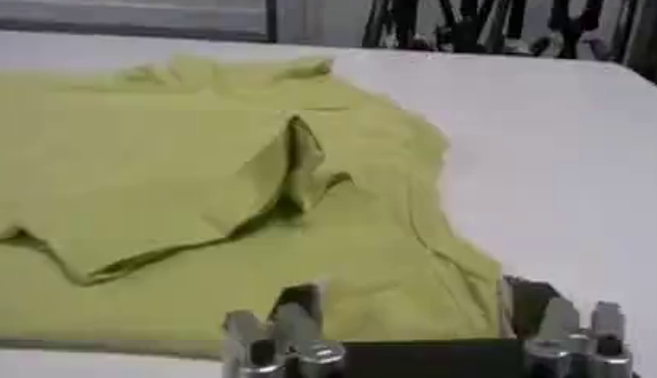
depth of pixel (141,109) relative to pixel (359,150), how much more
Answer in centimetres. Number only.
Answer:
7.3
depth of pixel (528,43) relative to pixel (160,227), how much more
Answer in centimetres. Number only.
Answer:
102.0
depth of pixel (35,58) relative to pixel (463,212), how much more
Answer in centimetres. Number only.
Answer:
24.2
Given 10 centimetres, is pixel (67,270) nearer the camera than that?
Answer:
no
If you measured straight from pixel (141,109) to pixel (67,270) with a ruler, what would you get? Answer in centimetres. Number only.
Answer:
20.4
